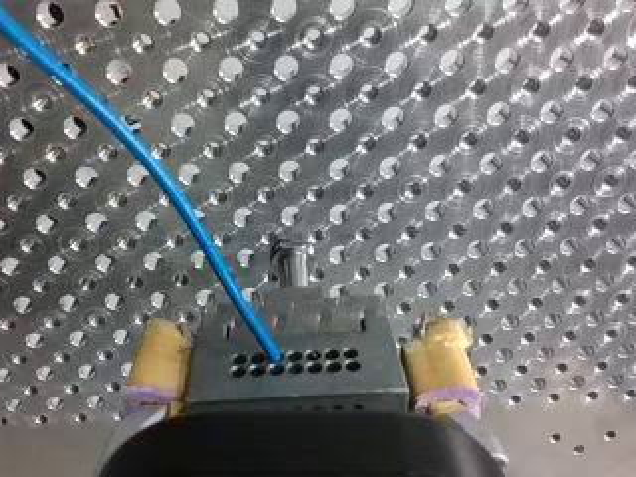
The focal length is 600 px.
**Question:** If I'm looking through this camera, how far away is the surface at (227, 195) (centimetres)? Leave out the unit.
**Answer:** 24.1

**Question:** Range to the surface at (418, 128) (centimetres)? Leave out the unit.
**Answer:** 23.2

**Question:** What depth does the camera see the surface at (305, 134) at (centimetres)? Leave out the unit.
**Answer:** 23.0

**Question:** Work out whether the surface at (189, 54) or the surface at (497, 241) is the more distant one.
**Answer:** surface at (497, 241)

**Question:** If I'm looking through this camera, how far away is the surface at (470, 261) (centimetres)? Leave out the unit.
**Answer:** 26.3

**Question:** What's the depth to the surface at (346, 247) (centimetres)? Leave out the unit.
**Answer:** 25.6

